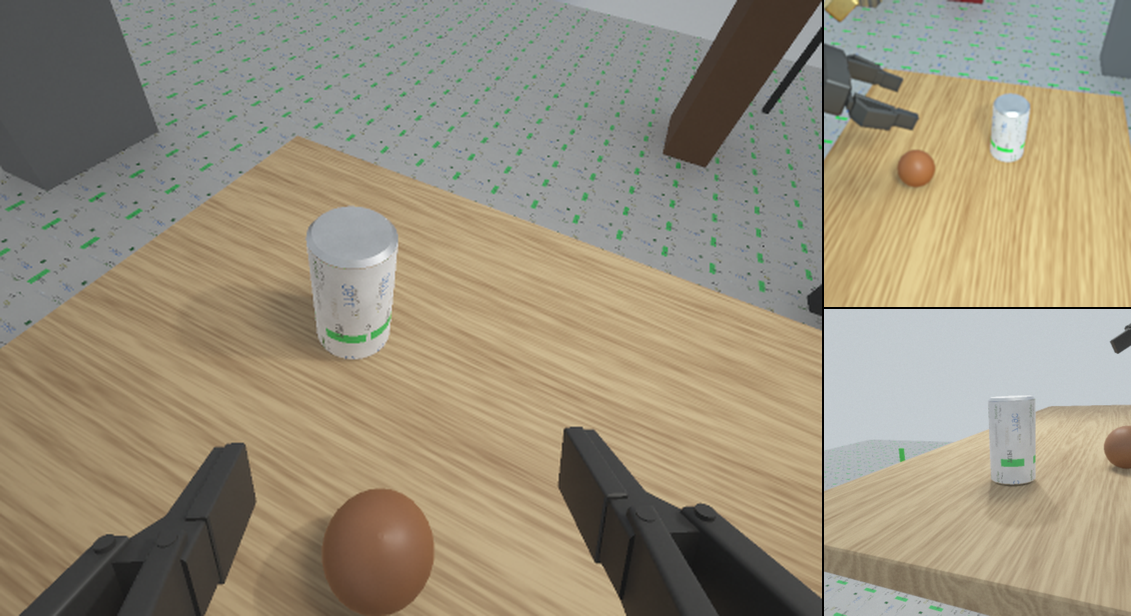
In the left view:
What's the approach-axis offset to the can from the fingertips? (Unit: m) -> 0.173
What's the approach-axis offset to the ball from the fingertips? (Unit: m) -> 0.055
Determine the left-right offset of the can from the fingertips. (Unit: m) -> left: 0.033
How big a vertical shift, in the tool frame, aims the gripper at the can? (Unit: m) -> up: 0.016
